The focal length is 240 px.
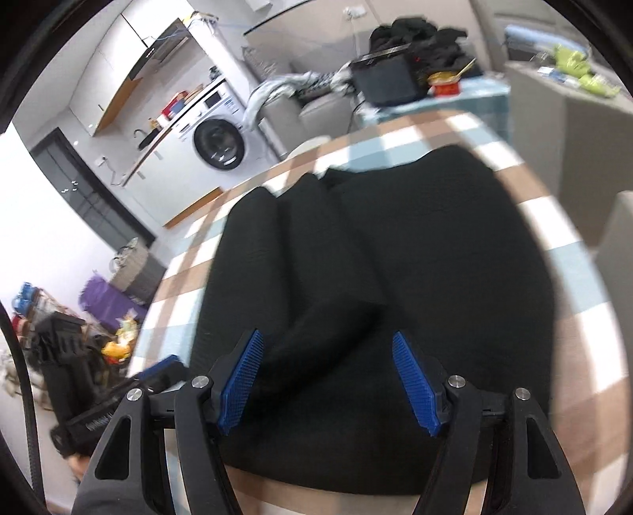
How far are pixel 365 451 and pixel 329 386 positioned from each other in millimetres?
55

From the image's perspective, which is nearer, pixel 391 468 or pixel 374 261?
pixel 391 468

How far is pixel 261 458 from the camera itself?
14.4cm

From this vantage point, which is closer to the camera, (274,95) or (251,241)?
(251,241)

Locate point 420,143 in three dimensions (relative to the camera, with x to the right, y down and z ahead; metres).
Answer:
(0.152, -0.206, 0.326)

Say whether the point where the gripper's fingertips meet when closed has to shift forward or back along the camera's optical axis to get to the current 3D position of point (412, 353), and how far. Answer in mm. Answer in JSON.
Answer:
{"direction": "back", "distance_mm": 36}

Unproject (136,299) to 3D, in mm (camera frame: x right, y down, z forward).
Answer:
(-1273, 179, 1259)

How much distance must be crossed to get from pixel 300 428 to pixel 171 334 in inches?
12.27

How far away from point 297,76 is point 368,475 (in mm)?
1807

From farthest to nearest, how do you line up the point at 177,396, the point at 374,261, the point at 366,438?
the point at 374,261, the point at 366,438, the point at 177,396

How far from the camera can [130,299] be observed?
120.9 centimetres

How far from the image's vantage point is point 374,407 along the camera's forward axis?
0.139 m

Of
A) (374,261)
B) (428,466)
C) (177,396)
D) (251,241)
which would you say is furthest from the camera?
(251,241)

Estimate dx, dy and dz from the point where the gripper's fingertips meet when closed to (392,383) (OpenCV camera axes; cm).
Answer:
(4.3, 3.8, 1.6)

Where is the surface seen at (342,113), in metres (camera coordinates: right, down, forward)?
(0.103, -0.952, 1.218)

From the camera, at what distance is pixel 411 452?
11.1cm

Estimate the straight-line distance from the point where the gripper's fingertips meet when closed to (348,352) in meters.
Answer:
0.050

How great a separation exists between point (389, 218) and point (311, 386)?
0.174 meters

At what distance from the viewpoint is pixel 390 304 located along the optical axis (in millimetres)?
181

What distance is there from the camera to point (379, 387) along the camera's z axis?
0.147 meters

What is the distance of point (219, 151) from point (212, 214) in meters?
1.545

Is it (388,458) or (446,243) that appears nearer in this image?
(388,458)

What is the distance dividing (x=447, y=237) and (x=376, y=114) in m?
0.755

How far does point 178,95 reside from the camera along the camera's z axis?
1.582 meters

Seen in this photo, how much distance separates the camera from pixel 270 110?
1234 mm

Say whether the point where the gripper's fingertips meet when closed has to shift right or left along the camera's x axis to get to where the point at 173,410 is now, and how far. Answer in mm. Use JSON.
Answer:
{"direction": "left", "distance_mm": 53}

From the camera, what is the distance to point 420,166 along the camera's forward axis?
260 millimetres
